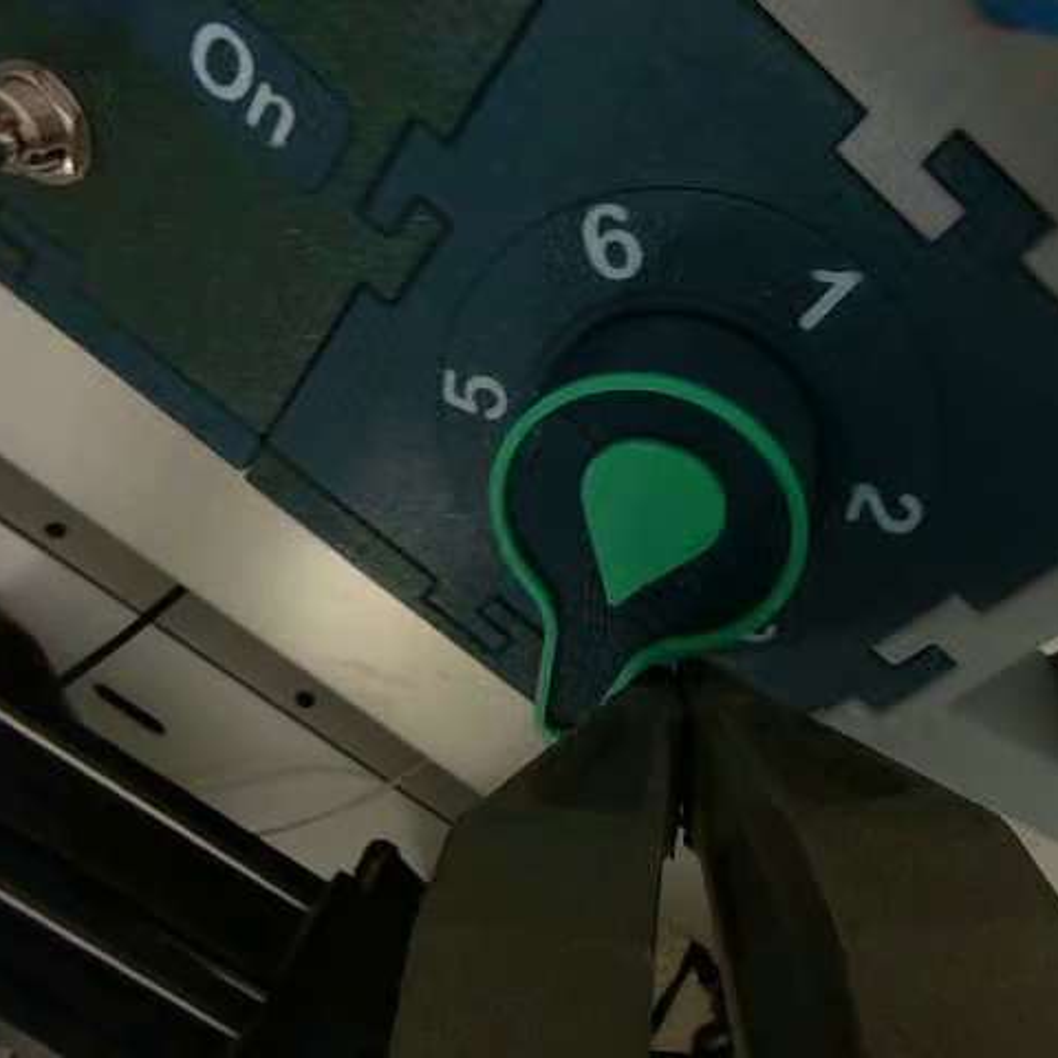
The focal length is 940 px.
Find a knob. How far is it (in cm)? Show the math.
Location: (651, 530)
Edges: (613, 322), (697, 653)
Apparent span = √((697 - 613)² + (653 - 322)²) = 341 px
True span ≈ 4.6 cm
Distance from the camera = focal length × true span / apparent span = 940 × 4.6 / 341 = 12.7 cm
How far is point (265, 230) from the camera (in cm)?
13.4
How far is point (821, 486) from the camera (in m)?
0.131
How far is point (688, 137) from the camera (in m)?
0.112
